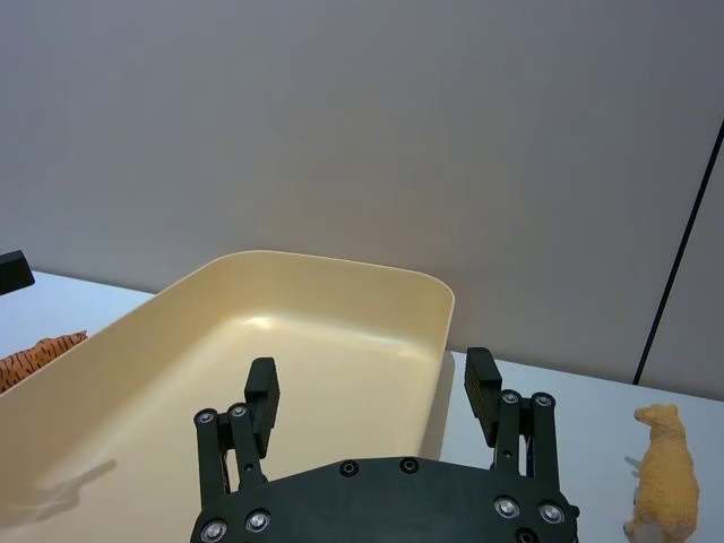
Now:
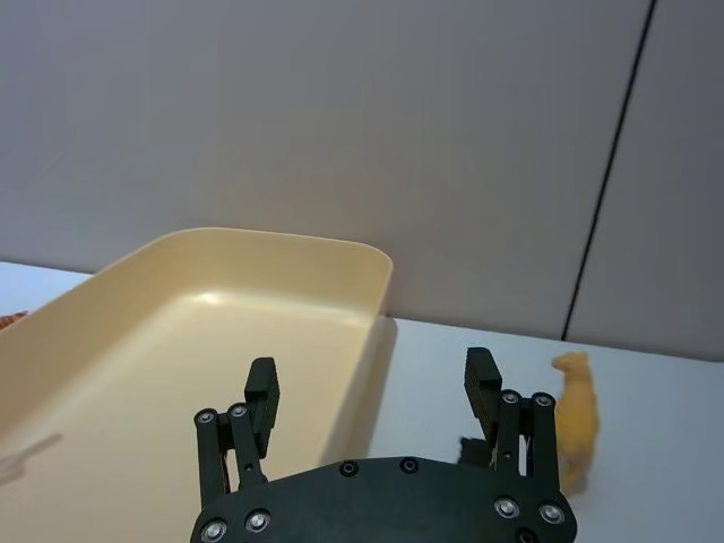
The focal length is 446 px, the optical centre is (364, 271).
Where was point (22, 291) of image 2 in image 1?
[79, 307]
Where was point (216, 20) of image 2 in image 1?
[282, 45]
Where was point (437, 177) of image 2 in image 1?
[504, 205]
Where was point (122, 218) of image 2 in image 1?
[178, 238]
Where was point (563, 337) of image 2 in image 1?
[636, 380]
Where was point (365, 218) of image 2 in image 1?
[425, 246]
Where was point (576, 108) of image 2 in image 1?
[662, 135]
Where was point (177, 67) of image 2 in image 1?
[240, 90]
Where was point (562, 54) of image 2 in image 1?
[649, 78]
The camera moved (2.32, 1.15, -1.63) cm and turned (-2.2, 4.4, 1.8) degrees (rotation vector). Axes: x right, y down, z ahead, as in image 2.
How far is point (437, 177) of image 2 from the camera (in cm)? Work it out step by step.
Same point in image 1: (504, 205)
Lens distortion: small
With the camera's turn undone = (504, 205) rotated by (2.2, -4.4, -1.8) degrees = (466, 185)
Shift in x = 466 - 437 = 29 px
Pixels from centre = 466 - 364 = 102 px
Depth = (focal length · move right - pixels from centre · move ahead) / shift = (446 · 2.32 - 102 · (-1.63)) / 29 = (1034.72 - (-166.26)) / 29 = 1200.98 / 29 = 41.4 cm
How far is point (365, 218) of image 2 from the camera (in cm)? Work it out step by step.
Same point in image 1: (425, 246)
Lens distortion: small
With the camera's turn undone = (425, 246) rotated by (2.2, -4.4, -1.8) degrees = (389, 228)
Shift in x = 389 - 365 = 24 px
Pixels from centre = 389 - 364 = 25 px
Depth = (focal length · move right - pixels from centre · move ahead) / shift = (446 · 2.32 - 25 · (-1.63)) / 24 = (1034.72 - (-40.75)) / 24 = 1075.47 / 24 = 44.8 cm
